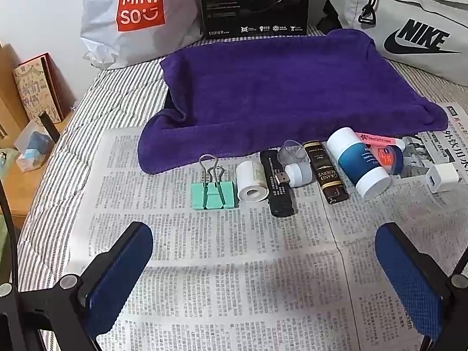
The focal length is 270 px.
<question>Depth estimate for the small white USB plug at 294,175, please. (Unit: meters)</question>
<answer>0.258m</answer>
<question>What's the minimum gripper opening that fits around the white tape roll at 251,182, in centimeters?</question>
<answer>2.8cm</answer>
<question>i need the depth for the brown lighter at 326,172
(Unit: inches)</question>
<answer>10.6in</answer>
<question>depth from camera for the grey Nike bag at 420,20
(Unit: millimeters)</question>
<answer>369mm</answer>
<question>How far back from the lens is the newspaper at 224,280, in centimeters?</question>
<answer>19.9cm</answer>
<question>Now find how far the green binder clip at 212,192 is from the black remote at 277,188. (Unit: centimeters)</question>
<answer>6.3cm</answer>
